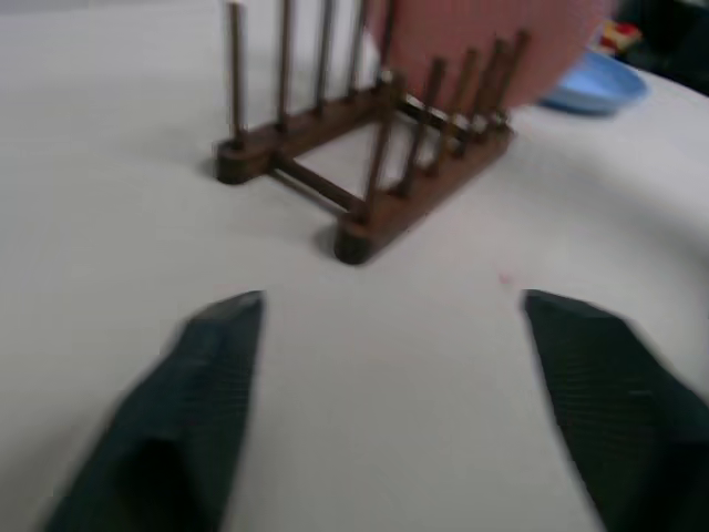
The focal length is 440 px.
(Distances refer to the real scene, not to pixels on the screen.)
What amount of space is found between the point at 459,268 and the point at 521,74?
148 millimetres

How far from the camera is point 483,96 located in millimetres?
276

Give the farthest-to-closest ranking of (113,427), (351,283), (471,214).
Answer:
1. (471,214)
2. (351,283)
3. (113,427)

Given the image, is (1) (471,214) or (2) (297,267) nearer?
(2) (297,267)

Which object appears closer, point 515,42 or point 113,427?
point 113,427

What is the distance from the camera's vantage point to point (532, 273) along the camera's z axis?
0.250m

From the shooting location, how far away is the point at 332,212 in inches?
10.18

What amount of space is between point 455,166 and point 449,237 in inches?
2.10

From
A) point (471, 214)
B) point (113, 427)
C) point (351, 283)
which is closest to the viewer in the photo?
point (113, 427)

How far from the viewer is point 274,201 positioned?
0.843 ft

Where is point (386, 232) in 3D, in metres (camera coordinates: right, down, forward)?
(0.017, -0.019, 0.232)

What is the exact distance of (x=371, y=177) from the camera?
0.205 metres

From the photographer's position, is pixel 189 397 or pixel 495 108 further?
pixel 495 108

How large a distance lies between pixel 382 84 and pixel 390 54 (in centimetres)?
2.3

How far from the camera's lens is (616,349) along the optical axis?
0.234 feet

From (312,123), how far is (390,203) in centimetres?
9.7

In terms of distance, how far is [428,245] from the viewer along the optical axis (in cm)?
25.3

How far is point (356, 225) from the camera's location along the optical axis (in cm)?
22.1

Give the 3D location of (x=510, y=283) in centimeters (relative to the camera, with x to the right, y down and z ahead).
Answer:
(8.5, 0.8, 24.1)

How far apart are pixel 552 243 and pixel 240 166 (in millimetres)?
197

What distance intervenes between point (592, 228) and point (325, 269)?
19.5 centimetres

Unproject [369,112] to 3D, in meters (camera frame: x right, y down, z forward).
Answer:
(0.012, -0.119, 0.336)

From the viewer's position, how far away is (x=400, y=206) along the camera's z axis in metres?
0.243
